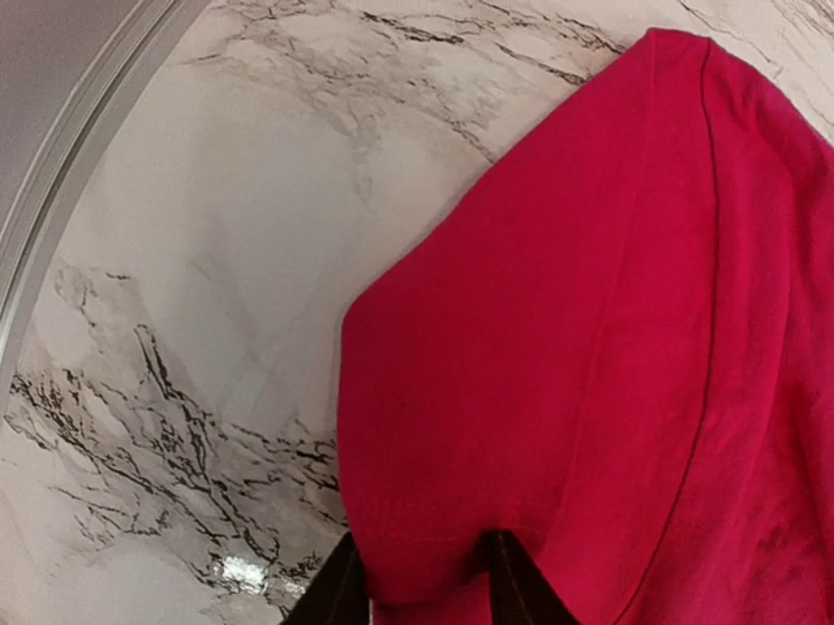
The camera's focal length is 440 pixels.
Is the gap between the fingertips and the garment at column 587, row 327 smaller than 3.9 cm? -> nope
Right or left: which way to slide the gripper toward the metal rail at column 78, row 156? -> left
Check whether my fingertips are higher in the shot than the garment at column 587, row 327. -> nope
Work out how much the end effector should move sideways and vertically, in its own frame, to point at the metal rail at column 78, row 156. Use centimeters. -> left by 10.7, up by 9.1
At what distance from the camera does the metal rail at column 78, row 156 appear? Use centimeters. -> 9.9
